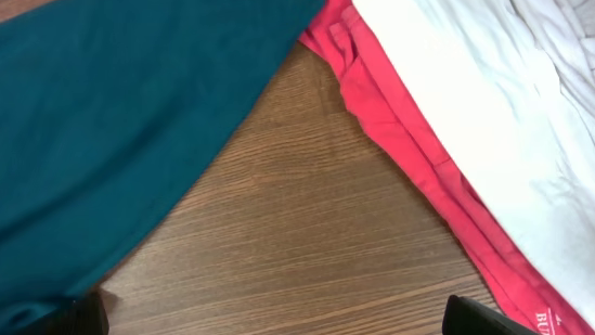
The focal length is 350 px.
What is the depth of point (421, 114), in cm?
28.1
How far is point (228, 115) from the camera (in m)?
0.314
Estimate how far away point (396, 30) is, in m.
0.274
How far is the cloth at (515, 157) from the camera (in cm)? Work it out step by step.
Physical size ≈ 10.9 cm
Edges: (475, 189), (590, 100)
Size in the image = √((590 − 475)² + (189 − 100)²) = 145 px
Distance from the camera = focal length × physical size / size in the image = 350 × 10.9 / 145 = 26.3 cm
